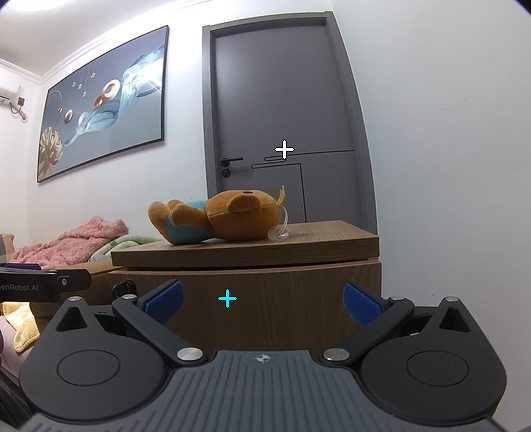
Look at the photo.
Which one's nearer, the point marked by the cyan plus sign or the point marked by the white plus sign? the point marked by the cyan plus sign
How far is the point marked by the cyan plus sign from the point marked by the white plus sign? 1.19 m
